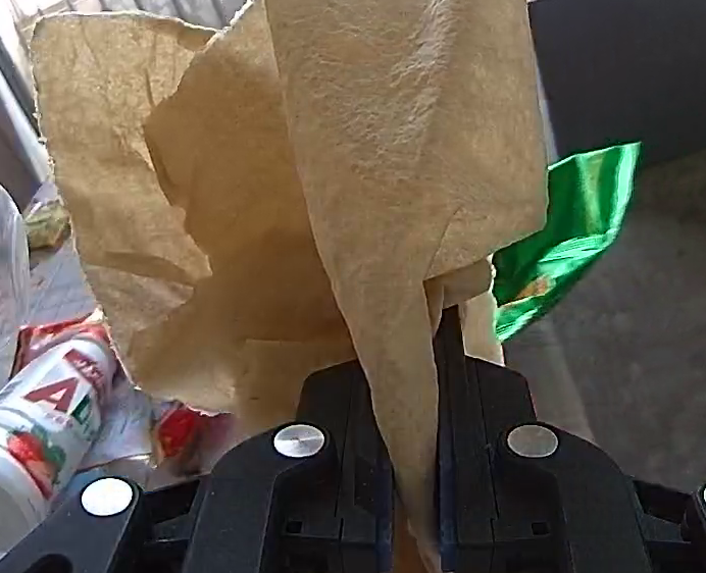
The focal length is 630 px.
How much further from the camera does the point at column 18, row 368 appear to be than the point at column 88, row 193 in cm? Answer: Roughly 35.8 centimetres.
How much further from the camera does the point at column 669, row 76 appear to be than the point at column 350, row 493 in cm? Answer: Roughly 91.0 centimetres.
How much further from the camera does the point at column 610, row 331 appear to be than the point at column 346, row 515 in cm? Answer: Roughly 82.1 centimetres.
